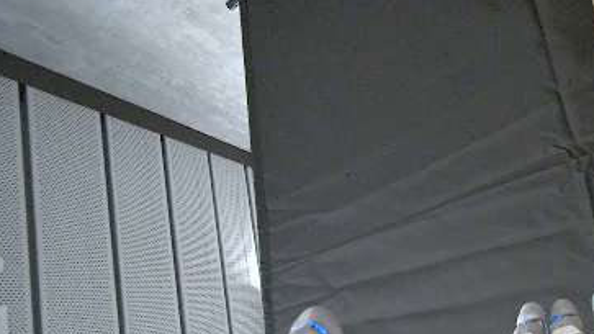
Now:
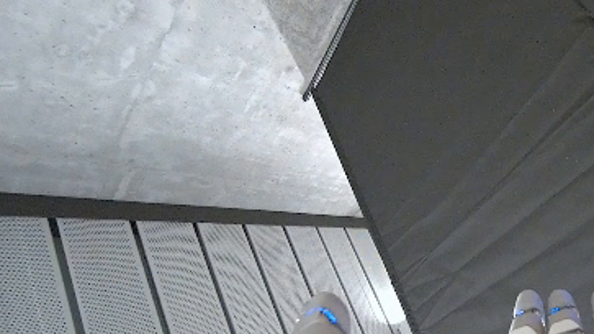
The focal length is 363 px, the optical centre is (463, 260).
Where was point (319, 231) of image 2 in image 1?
[211, 159]
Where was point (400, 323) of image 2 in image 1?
hidden
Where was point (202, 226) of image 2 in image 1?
[33, 93]
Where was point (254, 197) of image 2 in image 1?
[129, 87]
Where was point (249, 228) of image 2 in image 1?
[110, 121]
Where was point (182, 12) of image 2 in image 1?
out of view
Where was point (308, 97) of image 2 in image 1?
[234, 6]
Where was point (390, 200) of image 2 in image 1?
[290, 175]
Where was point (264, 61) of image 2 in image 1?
out of view
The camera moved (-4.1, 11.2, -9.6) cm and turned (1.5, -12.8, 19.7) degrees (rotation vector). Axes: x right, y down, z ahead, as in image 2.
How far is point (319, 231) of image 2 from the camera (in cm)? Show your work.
Match in image 1: (211, 159)
Lens distortion: small, but non-square pixels can throw off triangulation
Depth by eye: about 191.7 cm
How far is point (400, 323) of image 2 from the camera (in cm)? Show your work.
Match in image 1: hidden, so can't triangulate
Depth by eye: about 202.3 cm
